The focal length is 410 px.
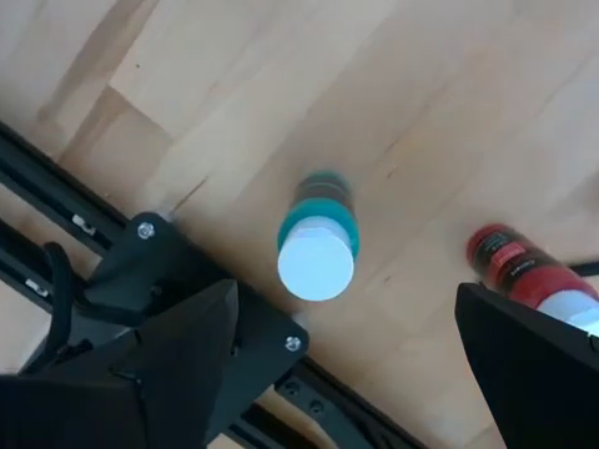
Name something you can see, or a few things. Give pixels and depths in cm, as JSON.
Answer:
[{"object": "red bottle", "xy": [529, 277], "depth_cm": 17.6}, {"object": "small teal paint bottle", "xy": [317, 250], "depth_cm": 14.1}]

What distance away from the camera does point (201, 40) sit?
0.706ft

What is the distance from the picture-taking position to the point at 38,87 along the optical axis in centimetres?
22.8

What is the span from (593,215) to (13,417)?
275mm

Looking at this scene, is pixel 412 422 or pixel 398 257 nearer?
pixel 398 257

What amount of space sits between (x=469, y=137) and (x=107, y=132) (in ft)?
0.670

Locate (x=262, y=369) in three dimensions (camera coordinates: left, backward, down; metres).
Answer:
(0.022, -0.244, 0.088)

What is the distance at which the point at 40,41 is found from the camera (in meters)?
0.221

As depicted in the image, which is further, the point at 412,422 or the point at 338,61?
the point at 412,422

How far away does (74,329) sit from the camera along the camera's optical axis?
215 mm

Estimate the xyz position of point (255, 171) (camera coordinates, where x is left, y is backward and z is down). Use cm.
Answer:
(2.5, -23.5, -3.1)

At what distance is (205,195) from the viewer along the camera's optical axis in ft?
0.791

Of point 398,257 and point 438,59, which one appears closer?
point 438,59

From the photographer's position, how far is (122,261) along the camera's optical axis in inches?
8.95

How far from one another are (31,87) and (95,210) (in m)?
0.076

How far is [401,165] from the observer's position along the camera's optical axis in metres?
0.228

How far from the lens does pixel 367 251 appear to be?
0.245 metres

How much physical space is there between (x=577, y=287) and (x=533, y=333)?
114 millimetres
